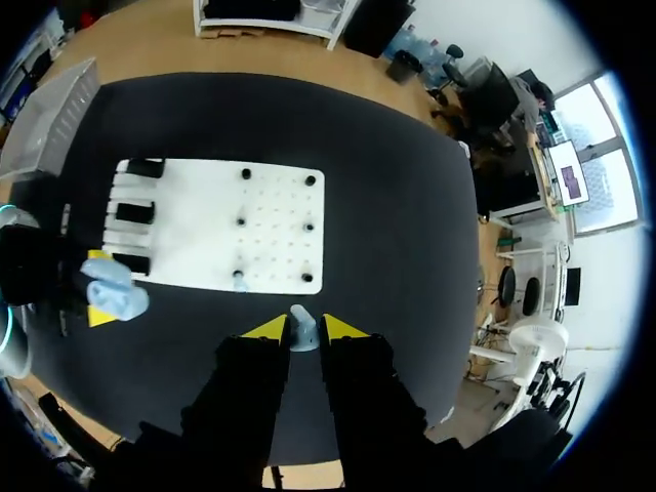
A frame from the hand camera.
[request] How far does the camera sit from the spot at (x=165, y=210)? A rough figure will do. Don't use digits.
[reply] Two hundred eighteen millimetres
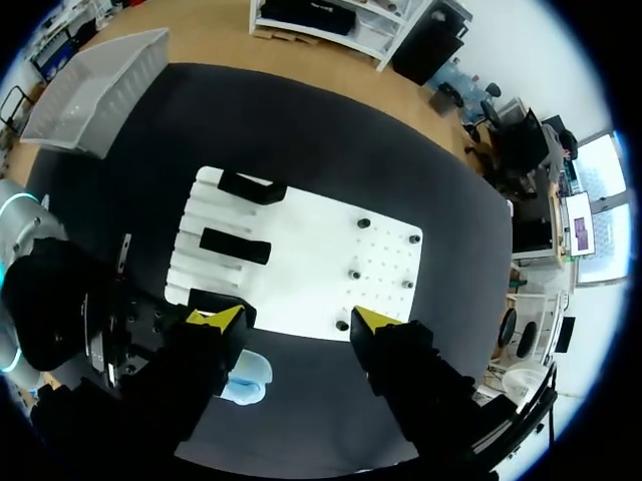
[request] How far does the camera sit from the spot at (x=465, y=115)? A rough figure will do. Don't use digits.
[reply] One thousand four hundred fifty-nine millimetres
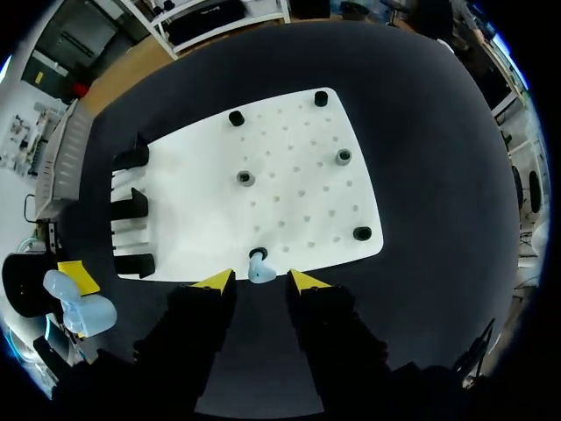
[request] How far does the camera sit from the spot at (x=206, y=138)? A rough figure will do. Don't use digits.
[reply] One hundred sixty-eight millimetres
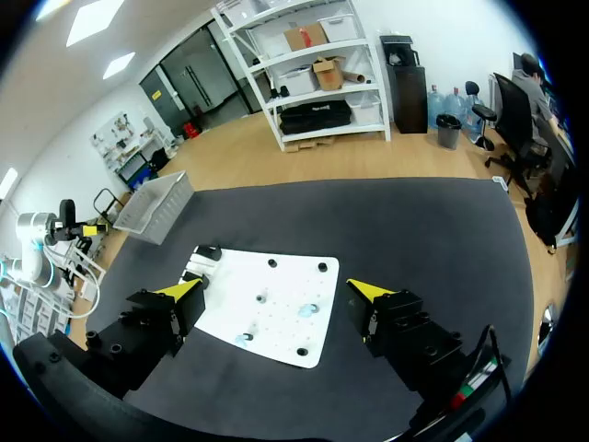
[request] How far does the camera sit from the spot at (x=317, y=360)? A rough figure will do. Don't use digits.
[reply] One hundred eighty-seven millimetres
